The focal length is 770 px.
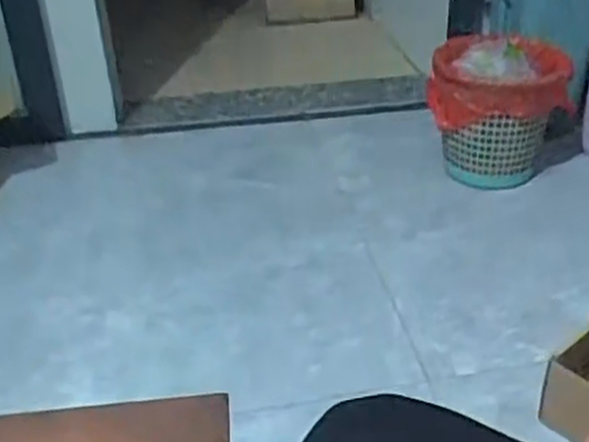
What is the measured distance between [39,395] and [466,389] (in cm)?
56.6

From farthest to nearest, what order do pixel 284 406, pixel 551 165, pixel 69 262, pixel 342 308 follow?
pixel 551 165 > pixel 69 262 > pixel 342 308 > pixel 284 406

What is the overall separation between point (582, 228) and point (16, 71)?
116.2 centimetres

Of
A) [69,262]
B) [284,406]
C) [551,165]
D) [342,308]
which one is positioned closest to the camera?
[284,406]

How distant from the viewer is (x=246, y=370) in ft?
3.43

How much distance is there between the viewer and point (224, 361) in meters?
1.06

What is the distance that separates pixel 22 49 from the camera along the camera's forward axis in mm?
1564

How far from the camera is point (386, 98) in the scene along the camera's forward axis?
1.77 meters

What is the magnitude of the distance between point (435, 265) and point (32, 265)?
63.2 cm

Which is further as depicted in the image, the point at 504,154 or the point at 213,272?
the point at 504,154

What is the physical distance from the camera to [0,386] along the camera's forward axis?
1.06 meters

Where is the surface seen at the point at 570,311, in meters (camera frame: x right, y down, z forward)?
(0.409, 0.133, 1.115)

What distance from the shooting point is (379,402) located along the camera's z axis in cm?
42.3

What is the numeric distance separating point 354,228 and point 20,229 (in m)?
0.57

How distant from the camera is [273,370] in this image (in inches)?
41.43

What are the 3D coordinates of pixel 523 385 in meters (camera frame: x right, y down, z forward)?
(0.307, 0.220, 1.012)

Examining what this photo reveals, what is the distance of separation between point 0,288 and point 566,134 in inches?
39.67

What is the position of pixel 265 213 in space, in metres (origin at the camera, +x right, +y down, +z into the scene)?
(-0.051, -0.013, 1.423)

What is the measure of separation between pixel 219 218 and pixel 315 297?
12.11 inches

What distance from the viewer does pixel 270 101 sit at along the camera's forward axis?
1.71m

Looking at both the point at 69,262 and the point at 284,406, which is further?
the point at 69,262

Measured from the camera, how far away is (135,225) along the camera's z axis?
4.573 ft

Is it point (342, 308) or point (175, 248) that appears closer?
point (342, 308)
